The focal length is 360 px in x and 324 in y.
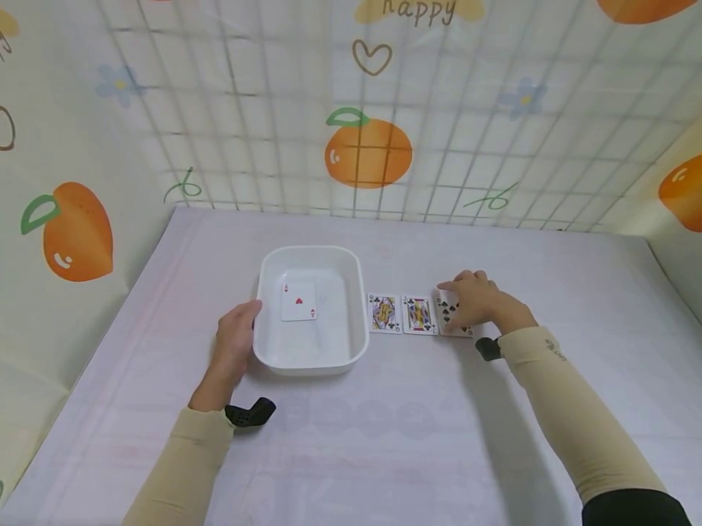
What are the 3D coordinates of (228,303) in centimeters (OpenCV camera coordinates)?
(-21.4, 7.8, 63.7)

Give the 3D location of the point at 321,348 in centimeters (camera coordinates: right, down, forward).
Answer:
(-4.6, 14.7, 56.2)

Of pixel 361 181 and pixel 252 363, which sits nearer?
pixel 252 363

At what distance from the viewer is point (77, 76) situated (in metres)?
0.508

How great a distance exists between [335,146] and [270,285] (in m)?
0.295

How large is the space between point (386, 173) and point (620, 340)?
0.510m

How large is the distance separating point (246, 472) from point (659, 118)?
32.28 inches

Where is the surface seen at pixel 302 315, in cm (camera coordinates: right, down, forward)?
(-8.1, 9.8, 60.7)

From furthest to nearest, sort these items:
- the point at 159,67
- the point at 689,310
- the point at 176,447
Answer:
the point at 689,310 > the point at 159,67 > the point at 176,447

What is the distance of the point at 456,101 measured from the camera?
0.559 meters

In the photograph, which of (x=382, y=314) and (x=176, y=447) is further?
(x=382, y=314)

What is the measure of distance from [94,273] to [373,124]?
1.685ft

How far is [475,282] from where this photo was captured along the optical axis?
55.9 centimetres

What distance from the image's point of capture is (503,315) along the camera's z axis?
0.477m

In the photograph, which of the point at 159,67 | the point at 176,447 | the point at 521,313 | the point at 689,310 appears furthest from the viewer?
the point at 689,310

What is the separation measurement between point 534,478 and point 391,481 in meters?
0.181

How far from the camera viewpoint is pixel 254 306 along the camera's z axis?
53.4 centimetres

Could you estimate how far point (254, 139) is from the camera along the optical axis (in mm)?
650

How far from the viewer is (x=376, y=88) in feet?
1.804

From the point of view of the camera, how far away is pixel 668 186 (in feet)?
2.193

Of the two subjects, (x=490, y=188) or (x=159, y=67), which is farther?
(x=490, y=188)

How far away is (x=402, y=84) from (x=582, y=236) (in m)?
0.540

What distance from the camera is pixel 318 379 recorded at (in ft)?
1.784
